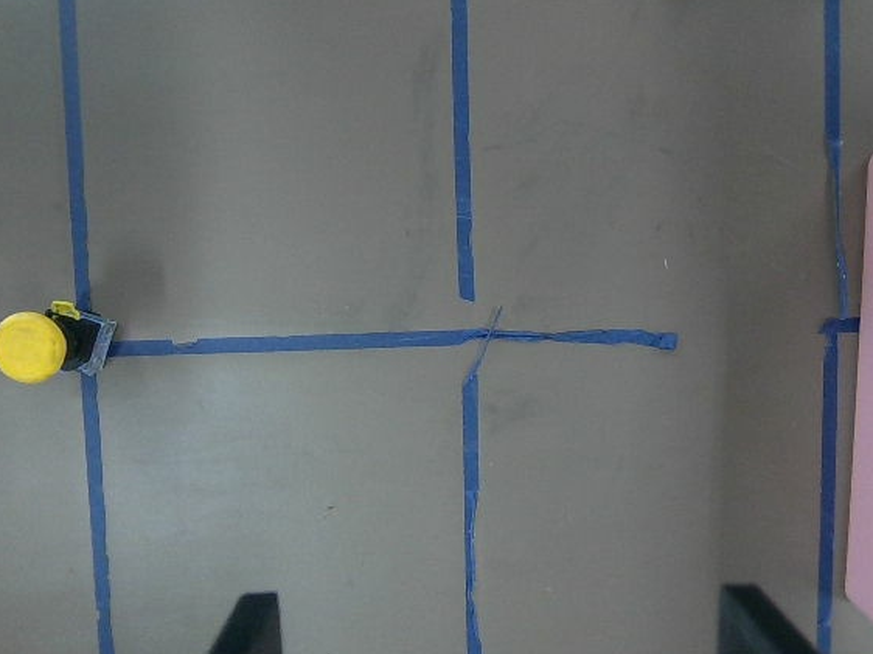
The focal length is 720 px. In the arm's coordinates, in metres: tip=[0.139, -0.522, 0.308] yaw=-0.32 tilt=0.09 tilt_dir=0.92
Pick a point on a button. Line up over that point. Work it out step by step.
Button: at (36, 347)
Going straight down, the gripper lands at: (450, 428)
Offset right in the image ~ -0.219 m
Offset up in the image ~ 0.058 m
Image right, in the arm's axes = (cos(yaw), sin(yaw)) = (cos(-0.32), sin(-0.32)) = (0.949, -0.315)
Image up, in the arm's axes = (-sin(yaw), cos(yaw)) = (0.315, 0.949)
Move = offset right * image right + offset up * image up = -0.219 * (0.949, -0.315) + 0.058 * (0.315, 0.949) = (-0.190, 0.124) m
New position = tip + move = (0.139, -0.522) + (-0.190, 0.124) = (-0.051, -0.398) m
Distance to move = sqrt((-0.190)**2 + 0.124**2) = 0.227 m
Already lined up (within 0.02 m)? 0.227 >= 0.02, so no
